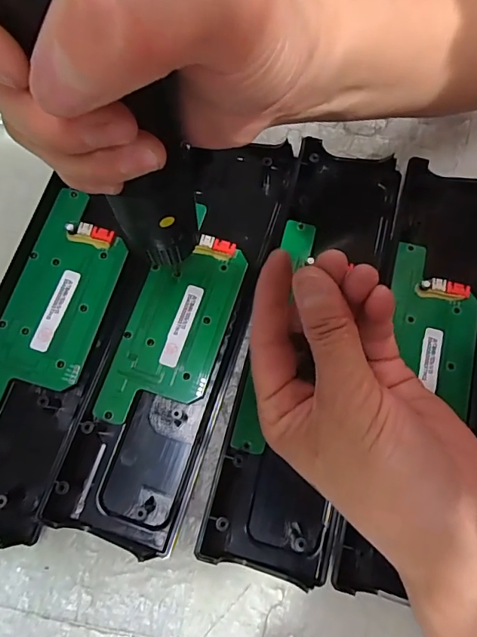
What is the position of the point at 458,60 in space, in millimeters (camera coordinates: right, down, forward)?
(100, -117, 199)

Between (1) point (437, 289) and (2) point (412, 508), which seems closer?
(2) point (412, 508)

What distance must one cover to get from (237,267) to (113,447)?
0.406 ft

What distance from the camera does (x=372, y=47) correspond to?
0.533ft

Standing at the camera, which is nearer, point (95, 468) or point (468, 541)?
point (468, 541)

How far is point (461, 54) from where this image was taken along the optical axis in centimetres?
19.9

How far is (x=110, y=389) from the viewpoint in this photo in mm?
249

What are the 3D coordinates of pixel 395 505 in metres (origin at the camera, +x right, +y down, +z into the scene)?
(0.052, 0.062, 0.149)

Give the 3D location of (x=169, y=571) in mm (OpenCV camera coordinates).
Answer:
(-36, 132, 234)

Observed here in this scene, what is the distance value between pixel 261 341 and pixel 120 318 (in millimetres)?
106

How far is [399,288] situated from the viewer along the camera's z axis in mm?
267

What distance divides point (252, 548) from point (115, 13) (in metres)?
0.235

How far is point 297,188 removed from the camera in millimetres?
287

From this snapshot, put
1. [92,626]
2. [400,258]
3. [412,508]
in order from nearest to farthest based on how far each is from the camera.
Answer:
[412,508] < [92,626] < [400,258]

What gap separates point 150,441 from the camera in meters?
0.247

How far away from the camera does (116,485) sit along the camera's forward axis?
0.240 metres

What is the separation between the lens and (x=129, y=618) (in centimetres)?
22.9

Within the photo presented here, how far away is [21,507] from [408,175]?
0.977 ft

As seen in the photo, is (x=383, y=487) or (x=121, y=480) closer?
(x=383, y=487)

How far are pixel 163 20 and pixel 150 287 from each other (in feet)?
0.612

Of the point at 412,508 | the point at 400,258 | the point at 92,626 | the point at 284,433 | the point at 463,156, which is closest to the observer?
the point at 412,508

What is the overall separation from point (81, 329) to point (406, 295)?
19.2 centimetres

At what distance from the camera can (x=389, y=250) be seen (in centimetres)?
28.4
